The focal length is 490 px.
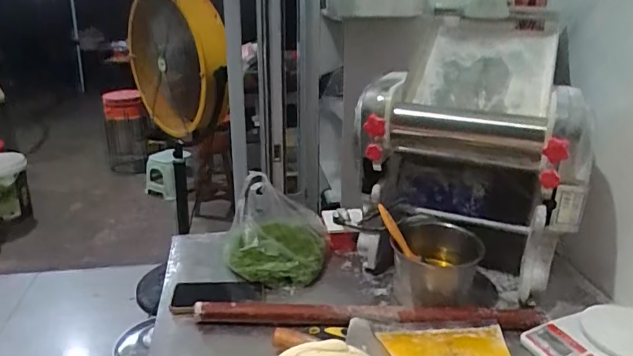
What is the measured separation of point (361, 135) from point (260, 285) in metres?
0.331

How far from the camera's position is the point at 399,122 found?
2.705 feet

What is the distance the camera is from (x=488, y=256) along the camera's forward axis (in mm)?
1129

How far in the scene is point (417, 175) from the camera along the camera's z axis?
3.171 feet

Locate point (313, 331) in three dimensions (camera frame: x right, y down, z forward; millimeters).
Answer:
(-5, 240, 768)

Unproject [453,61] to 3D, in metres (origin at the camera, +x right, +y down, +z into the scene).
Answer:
(0.275, -0.233, 0.987)

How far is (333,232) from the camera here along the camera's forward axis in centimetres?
101.4

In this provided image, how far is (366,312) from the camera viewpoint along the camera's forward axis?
795mm

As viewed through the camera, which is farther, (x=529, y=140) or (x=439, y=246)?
(x=439, y=246)

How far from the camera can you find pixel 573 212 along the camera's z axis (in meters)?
0.748

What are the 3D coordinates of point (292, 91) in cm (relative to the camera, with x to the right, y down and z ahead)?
(-13.4, -47.7, 271.3)

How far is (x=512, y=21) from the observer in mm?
1008

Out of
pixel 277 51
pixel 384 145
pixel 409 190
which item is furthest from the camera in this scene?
pixel 277 51

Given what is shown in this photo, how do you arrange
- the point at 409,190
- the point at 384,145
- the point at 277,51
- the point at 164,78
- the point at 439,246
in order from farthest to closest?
the point at 164,78 → the point at 277,51 → the point at 409,190 → the point at 439,246 → the point at 384,145

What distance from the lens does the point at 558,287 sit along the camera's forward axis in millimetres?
897

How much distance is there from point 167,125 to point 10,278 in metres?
1.024

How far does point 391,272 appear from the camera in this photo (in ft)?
3.042

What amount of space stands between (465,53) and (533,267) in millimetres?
450

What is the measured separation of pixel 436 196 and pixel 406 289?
193 millimetres

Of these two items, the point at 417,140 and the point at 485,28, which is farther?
the point at 485,28

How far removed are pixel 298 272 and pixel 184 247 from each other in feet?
1.050

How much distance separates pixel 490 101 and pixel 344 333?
47.5cm

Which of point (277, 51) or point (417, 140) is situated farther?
point (277, 51)
